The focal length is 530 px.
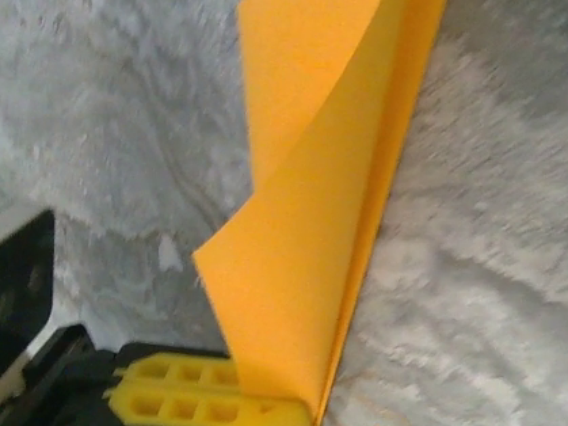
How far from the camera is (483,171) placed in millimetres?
126

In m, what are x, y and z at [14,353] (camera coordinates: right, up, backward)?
(-0.077, -0.041, -0.157)

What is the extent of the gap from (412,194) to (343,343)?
0.055 meters

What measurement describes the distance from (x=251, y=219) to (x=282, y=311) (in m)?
0.031

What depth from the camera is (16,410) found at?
166mm

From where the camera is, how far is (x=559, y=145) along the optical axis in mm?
111

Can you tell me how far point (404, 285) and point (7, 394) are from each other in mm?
138

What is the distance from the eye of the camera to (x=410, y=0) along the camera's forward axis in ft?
0.443

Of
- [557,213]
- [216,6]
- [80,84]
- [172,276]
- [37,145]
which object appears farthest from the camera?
[37,145]

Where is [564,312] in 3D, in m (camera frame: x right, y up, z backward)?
(0.063, -0.022, -0.112)

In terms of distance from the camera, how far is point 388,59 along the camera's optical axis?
0.136 m

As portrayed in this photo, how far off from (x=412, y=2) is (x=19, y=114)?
13.36 inches

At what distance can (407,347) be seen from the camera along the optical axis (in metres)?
0.147

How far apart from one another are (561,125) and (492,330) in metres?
0.051

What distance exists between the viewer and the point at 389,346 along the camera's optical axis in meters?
0.153

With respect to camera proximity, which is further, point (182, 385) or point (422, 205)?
point (182, 385)

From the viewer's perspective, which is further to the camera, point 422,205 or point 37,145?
point 37,145

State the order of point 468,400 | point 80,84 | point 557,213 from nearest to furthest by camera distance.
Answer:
point 557,213 < point 468,400 < point 80,84

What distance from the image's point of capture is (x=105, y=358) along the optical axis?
18.8 centimetres

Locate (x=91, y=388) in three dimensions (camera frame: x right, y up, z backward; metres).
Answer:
(-0.062, -0.057, -0.175)

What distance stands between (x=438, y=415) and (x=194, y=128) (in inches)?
5.74

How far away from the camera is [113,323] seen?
309 millimetres

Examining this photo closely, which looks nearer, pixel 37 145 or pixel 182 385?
pixel 182 385
